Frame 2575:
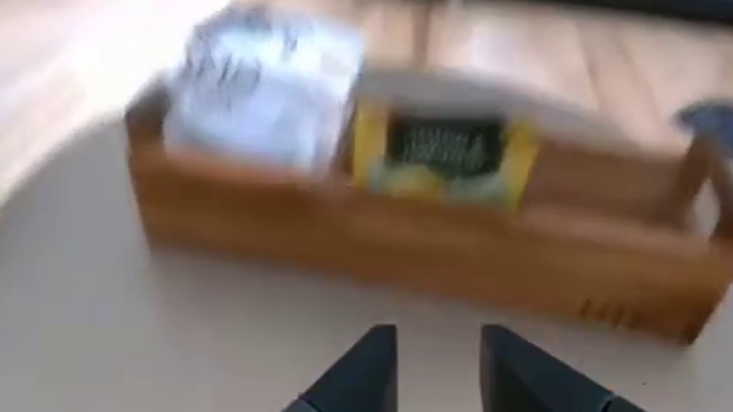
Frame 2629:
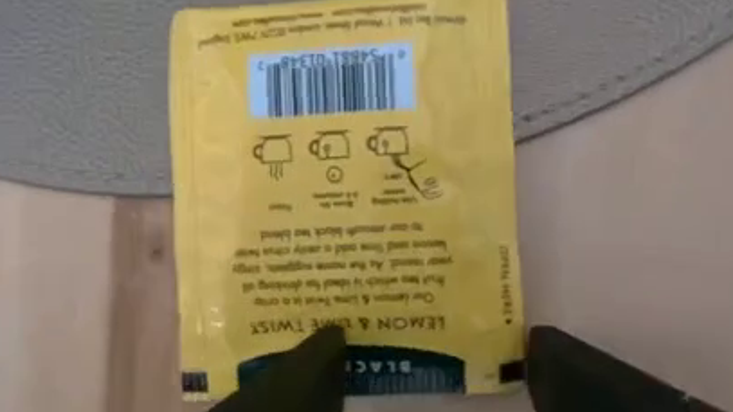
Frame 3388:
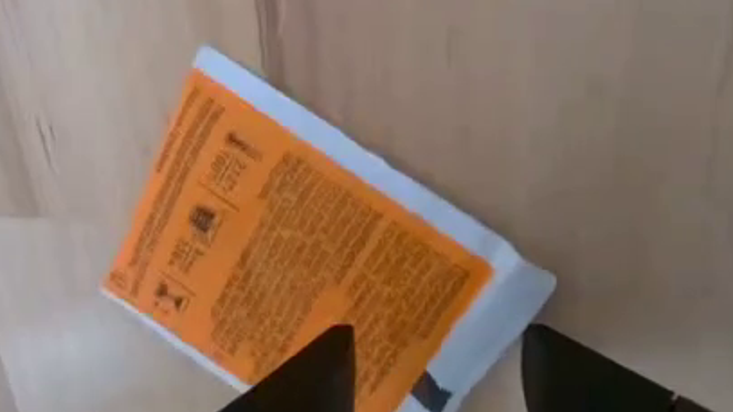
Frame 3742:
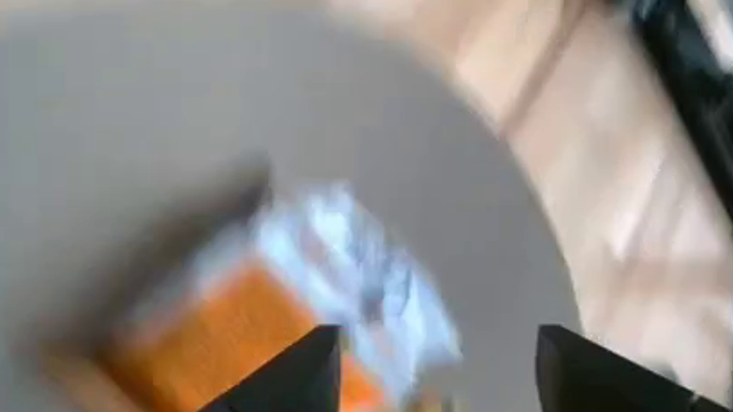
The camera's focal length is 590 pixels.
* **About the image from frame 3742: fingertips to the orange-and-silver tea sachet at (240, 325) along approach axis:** 0.038 meters.
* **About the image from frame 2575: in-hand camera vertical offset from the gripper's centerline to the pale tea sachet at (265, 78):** Up by 0.042 meters.
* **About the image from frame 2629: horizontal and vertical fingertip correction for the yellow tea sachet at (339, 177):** Left by 0.019 meters, up by 0.033 meters.
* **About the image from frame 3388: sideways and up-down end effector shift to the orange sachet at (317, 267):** Left by 0.025 meters, up by 0.012 meters.
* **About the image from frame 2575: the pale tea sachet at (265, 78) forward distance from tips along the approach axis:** 0.138 meters.
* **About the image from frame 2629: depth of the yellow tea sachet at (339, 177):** 0.101 meters.
